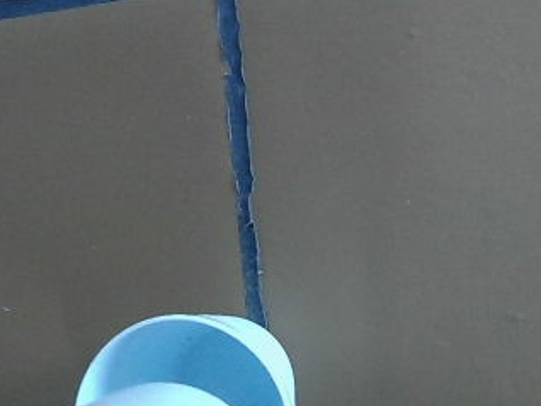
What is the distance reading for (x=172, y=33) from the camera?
0.359m

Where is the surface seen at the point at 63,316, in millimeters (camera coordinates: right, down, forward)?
(-97, 53, 366)

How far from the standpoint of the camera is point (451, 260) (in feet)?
1.117

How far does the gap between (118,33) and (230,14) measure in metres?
0.054

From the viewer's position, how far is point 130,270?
361 millimetres

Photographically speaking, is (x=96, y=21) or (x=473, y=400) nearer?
(x=473, y=400)

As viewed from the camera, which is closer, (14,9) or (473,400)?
(473,400)

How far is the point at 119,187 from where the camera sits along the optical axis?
36.2 cm

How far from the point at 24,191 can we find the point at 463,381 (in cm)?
21.6

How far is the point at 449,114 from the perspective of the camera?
341mm

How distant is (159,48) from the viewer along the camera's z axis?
0.360 meters

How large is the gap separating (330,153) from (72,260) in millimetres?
130

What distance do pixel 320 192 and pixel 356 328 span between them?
6.1 cm

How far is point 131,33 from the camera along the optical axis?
362mm

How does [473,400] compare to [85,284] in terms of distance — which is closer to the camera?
[473,400]

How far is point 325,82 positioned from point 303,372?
128 mm

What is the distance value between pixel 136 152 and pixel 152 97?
0.026 meters

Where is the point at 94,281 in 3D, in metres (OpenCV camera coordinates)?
(-0.082, 0.036, 0.364)

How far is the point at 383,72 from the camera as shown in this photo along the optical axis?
1.132 ft

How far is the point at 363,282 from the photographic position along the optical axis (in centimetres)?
34.6

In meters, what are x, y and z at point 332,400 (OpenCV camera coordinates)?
(0.027, 0.085, 0.348)
